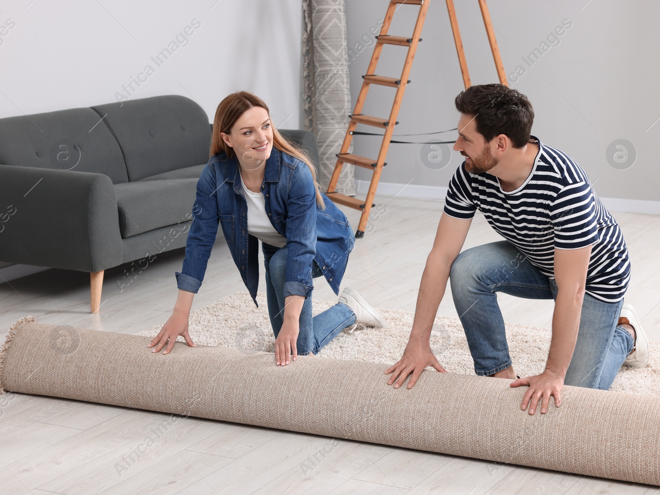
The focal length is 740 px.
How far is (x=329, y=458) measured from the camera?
1795mm

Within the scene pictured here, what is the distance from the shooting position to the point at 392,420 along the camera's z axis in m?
1.76

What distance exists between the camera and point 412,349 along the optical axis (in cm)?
184

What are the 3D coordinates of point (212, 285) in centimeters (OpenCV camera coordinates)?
(-53, 17, 334)

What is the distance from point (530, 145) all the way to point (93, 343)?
130cm

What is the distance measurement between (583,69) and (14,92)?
3183mm

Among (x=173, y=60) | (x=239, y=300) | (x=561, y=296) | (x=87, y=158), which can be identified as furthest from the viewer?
(x=173, y=60)

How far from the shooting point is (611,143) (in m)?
4.44

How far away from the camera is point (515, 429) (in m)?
1.66

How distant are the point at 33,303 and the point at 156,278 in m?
0.56

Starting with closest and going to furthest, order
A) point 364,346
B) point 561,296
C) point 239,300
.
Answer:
1. point 561,296
2. point 364,346
3. point 239,300

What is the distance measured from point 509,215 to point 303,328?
2.42ft

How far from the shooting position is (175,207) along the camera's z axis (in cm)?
340

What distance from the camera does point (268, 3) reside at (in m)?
5.02

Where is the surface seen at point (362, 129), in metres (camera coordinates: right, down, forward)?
(0.24, -0.85, 5.34)

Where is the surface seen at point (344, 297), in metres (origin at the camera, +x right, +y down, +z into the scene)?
(0.05, 0.18, 2.64)

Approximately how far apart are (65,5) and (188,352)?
2.43 m

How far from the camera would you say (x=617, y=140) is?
4427 mm

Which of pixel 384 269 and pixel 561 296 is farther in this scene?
pixel 384 269

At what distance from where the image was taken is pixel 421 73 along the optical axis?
5033mm

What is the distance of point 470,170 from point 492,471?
0.71 m

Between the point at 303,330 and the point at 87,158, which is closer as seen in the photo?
the point at 303,330
